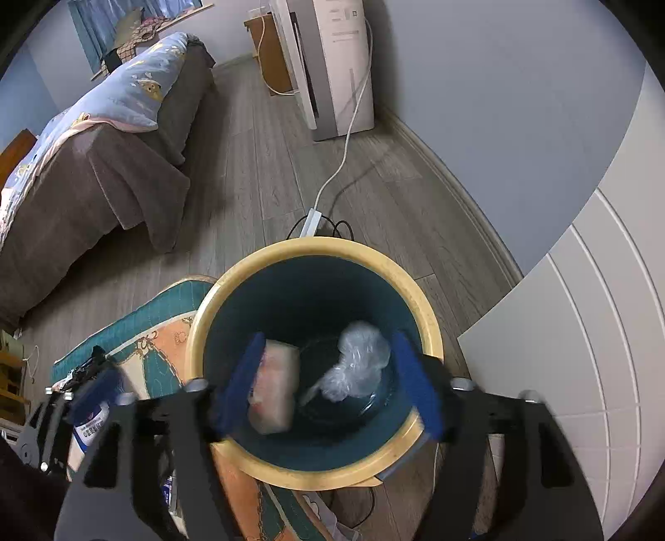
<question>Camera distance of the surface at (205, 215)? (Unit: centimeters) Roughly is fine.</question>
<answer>73 cm</answer>
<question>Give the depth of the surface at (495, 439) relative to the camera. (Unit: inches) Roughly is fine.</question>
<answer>12 in</answer>
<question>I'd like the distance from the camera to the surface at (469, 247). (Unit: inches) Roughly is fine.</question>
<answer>21 in</answer>
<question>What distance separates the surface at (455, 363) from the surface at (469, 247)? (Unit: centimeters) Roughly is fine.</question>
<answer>27 cm</answer>
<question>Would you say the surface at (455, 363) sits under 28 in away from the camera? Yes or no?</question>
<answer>yes</answer>
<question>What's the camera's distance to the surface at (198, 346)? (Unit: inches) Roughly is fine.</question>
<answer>9 in</answer>
